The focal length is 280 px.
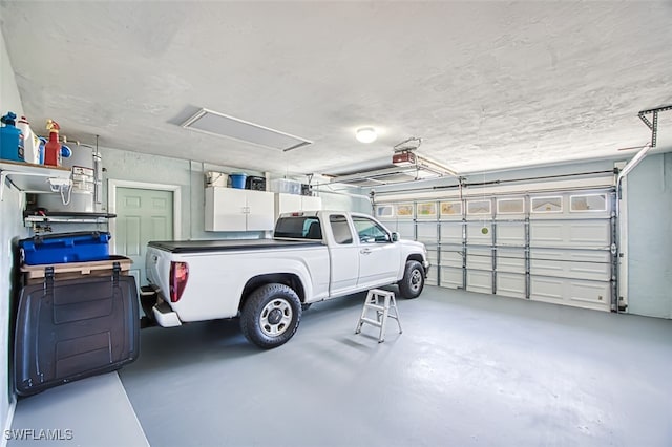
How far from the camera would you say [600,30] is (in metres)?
1.69

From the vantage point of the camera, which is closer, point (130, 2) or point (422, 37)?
point (130, 2)

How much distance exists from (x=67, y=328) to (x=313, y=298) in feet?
7.75

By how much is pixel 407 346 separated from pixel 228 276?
221 centimetres

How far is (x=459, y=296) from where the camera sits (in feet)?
19.5

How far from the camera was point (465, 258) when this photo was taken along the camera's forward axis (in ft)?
22.0

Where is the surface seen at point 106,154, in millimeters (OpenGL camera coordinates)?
(-3462, 1038, -4266)

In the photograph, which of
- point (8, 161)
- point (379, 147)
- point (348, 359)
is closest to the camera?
point (8, 161)

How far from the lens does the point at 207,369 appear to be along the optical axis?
2.80m

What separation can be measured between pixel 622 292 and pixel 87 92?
784 centimetres

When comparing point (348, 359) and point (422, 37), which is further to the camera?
point (348, 359)

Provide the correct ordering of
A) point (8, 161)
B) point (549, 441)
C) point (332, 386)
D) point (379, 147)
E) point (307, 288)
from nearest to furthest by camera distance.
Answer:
point (8, 161) → point (549, 441) → point (332, 386) → point (307, 288) → point (379, 147)

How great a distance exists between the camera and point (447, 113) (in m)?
3.00

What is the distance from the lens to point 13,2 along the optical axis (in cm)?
145

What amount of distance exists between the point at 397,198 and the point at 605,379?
573cm

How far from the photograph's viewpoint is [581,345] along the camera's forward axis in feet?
11.3

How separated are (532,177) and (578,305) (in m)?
2.57

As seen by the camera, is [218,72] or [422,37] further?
[218,72]

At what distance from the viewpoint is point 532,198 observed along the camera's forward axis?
19.2 feet

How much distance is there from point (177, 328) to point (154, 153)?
2.82 meters

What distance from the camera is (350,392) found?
2404 millimetres

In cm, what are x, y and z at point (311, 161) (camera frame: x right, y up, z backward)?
(-46, 116, -523)

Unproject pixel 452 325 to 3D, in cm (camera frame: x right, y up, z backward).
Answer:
(168, -149, -410)
